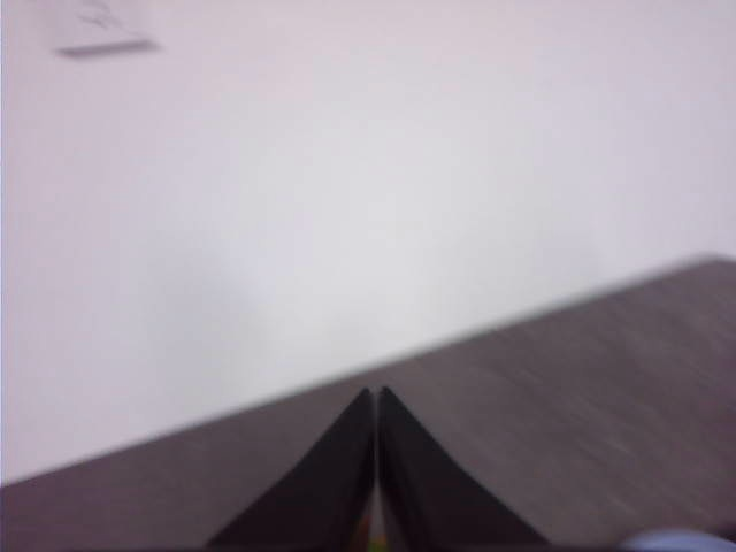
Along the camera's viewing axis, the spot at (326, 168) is sixty-seven centimetres out.
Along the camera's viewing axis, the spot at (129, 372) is sixty-six centimetres out.
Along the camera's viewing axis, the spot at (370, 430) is ten centimetres out.
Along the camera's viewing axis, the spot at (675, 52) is eighty-six centimetres out.
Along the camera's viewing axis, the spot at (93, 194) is fifty-seven centimetres out.
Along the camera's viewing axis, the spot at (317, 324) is seventy-six centimetres out.
